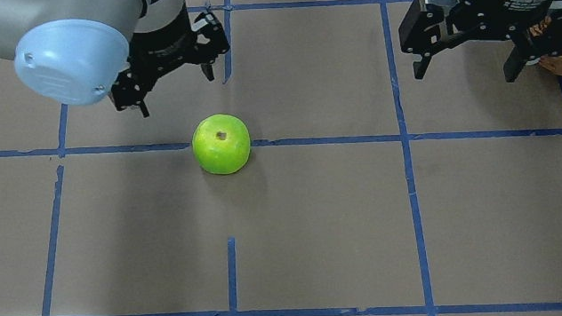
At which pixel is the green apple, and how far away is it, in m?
(221, 144), 0.812 m
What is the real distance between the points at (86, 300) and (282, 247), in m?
0.263
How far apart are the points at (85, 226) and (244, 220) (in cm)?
21.6
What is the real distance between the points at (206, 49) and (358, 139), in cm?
27.5
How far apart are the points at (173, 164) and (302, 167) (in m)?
0.180
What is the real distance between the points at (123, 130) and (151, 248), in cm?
18.3
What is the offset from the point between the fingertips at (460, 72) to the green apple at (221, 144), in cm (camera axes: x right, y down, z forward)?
-24.4, 7.1, 17.2
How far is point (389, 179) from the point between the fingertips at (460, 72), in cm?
24.1
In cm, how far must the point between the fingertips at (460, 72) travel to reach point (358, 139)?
24.8
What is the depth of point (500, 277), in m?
0.786
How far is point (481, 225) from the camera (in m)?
0.817
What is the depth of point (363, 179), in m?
0.851
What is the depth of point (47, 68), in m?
0.454
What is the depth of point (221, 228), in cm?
83.2
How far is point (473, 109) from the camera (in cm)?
88.2
